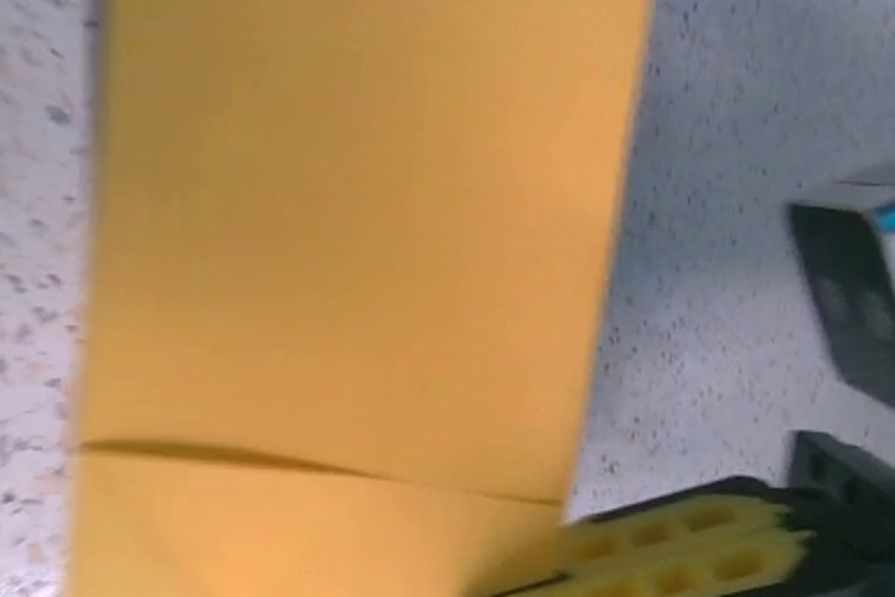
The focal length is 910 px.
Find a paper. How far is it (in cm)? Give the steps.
Location: (363, 138)
Edge pixels: (83, 375), (574, 441)
Apparent size = sqrt((574 - 83)^2 + (441 - 375)^2) = 495 px
Physical size: about 9.3 cm
Distance = focal length * physical size / apparent size = 910 * 9.3 / 495 = 17.1 cm
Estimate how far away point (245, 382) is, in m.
0.168
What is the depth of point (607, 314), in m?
0.287
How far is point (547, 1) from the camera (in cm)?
15.5
